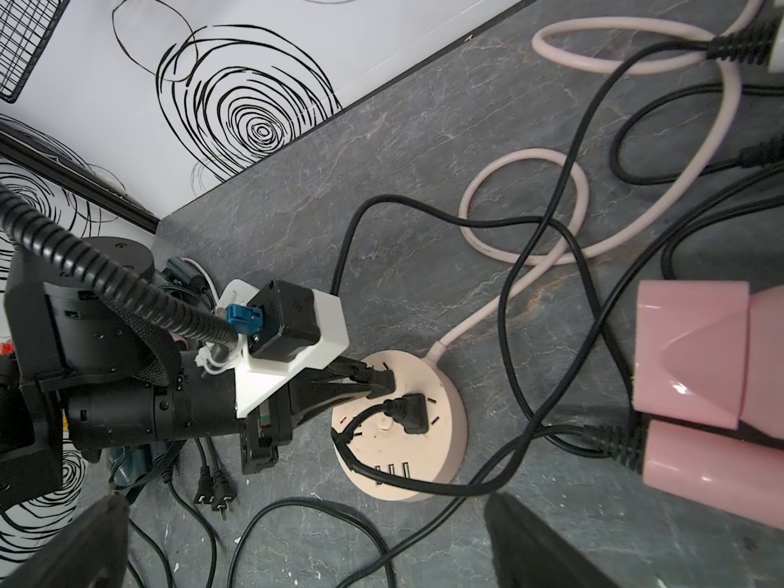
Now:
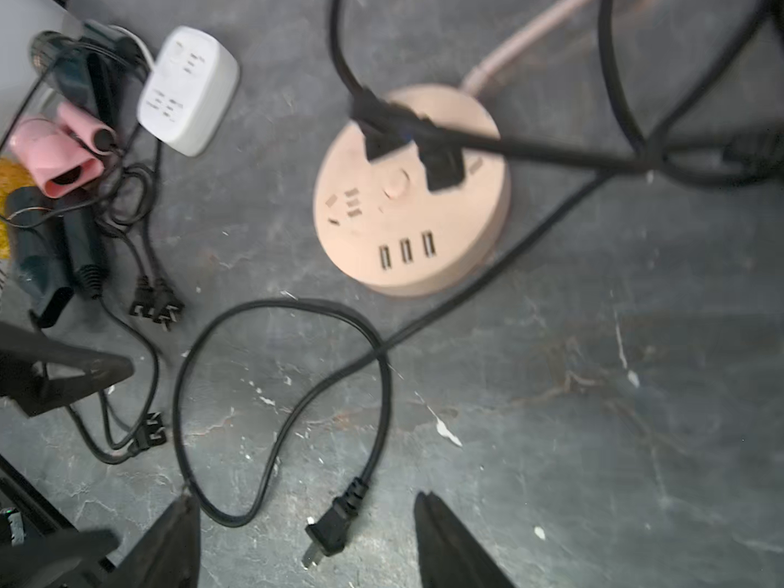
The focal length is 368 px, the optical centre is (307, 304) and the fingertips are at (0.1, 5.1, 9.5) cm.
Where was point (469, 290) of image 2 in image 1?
[445, 512]
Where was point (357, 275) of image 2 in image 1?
[363, 487]
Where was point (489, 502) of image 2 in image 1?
out of view
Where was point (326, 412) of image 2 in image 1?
out of view
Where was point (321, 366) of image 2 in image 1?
[343, 564]
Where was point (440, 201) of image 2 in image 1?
[413, 439]
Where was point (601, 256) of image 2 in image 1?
[529, 494]
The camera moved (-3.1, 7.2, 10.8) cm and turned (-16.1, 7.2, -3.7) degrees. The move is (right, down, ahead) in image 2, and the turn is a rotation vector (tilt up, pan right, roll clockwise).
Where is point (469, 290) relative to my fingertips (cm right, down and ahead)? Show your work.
Same point in image 1: (445, 512)
Lens distortion: small, but non-square pixels can throw off triangulation
Depth ≈ 20.4 cm
Right of the camera = (x - centre x) · depth / focal length = (469 - 307) · 20.4 / 368 = 9.0 cm
Down from the camera = (y - centre y) · depth / focal length = (290 - 304) · 20.4 / 368 = -0.8 cm
Offset = (right, down, depth) - fingertips = (9.0, -0.8, 20.4) - (0.1, 5.1, 9.5) = (8.9, -5.9, 10.9) cm
Between the fingers? no
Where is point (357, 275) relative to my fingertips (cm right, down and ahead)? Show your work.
Same point in image 1: (363, 487)
Lens distortion: small, but non-square pixels can throw off triangulation
Depth ≈ 21.2 cm
Right of the camera = (x - centre x) · depth / focal length = (357 - 307) · 21.2 / 368 = 2.9 cm
Down from the camera = (y - centre y) · depth / focal length = (275 - 304) · 21.2 / 368 = -1.7 cm
Offset = (right, down, depth) - fingertips = (2.9, -1.7, 21.2) - (0.1, 5.1, 9.5) = (2.8, -6.8, 11.7) cm
Between the fingers? no
